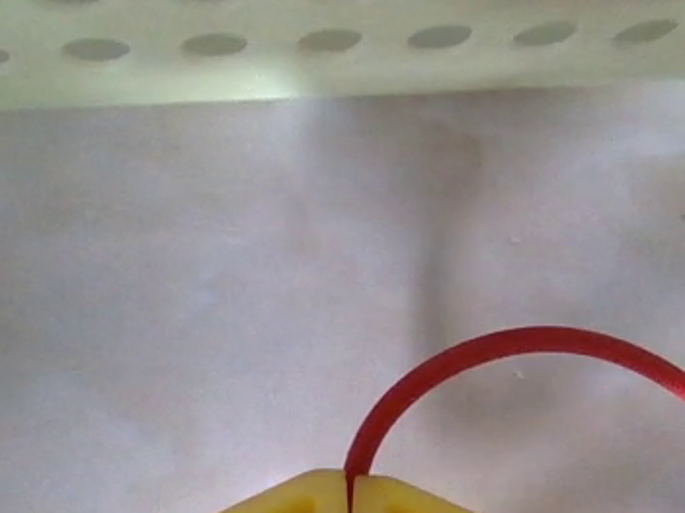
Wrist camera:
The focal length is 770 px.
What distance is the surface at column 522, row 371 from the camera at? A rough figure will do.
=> 116mm
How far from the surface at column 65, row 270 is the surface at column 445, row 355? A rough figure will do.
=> 56mm
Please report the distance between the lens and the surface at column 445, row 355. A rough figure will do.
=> 110mm
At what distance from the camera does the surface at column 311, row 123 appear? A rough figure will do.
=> 120mm
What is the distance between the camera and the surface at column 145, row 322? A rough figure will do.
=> 111mm
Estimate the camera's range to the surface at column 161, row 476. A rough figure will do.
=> 107mm
